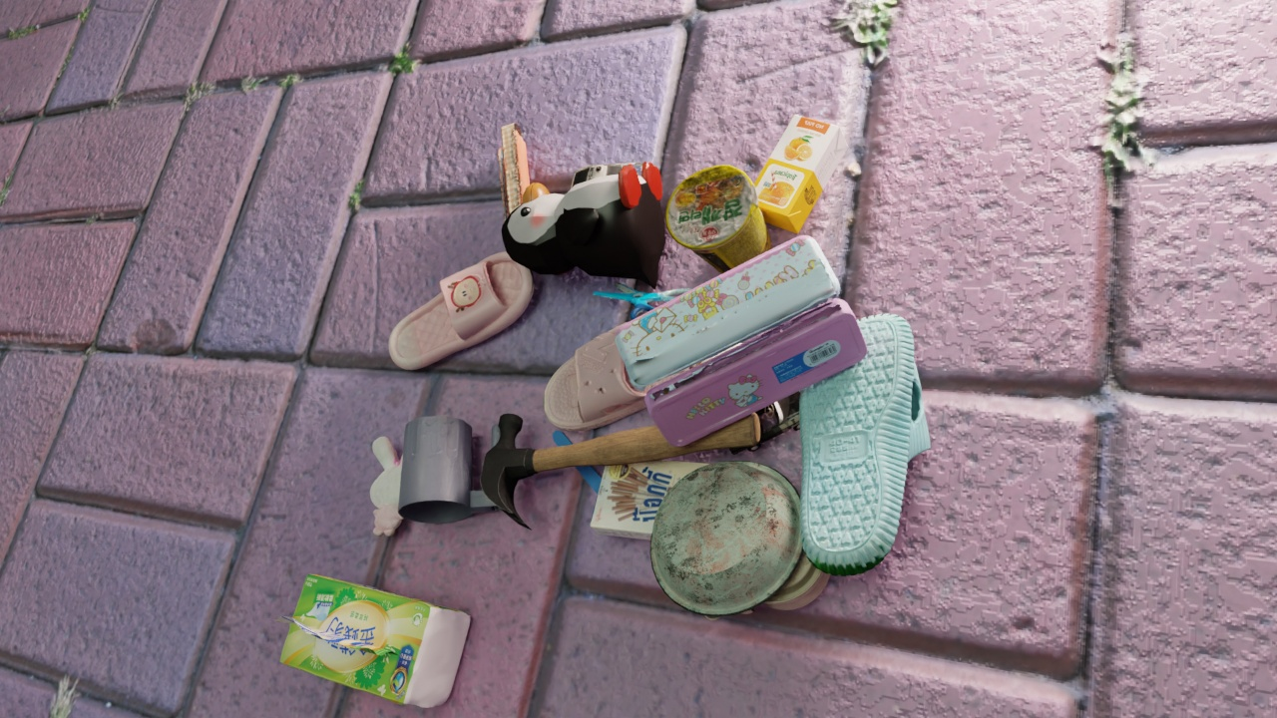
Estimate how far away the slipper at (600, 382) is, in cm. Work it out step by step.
Edge pixels: (636, 320), (551, 423)
True span across the view ≈ 14.6 cm
Span in the image = √((636 - 551)² + (423 - 320)²) = 134 px
Focal length ≈ 920 px
Distance = focal length · true span / span in the image = 920 · 14.6 / 134 = 100.2 cm
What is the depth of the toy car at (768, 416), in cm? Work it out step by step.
Edge pixels: (729, 450), (799, 414)
True span across the view ≈ 7.9 cm
Span in the image = √((799 - 729)² + (450 - 414)²) = 79 px
Distance = focal length · true span / span in the image = 920 · 7.9 / 79 = 92.0 cm
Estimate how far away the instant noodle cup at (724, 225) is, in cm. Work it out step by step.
Edge pixels: (695, 172), (741, 264)
True span across the view ≈ 11.0 cm
Span in the image = √((741 - 695)² + (264 - 172)²) = 103 px
Distance = focal length · true span / span in the image = 920 · 11.0 / 103 = 98.3 cm
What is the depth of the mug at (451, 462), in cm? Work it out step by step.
Edge pixels: (446, 416), (446, 523)
True span across the view ≈ 12.4 cm
Span in the image = 523 - 416 = 107 px
Distance = focal length · true span / span in the image = 920 · 12.4 / 107 = 106.6 cm
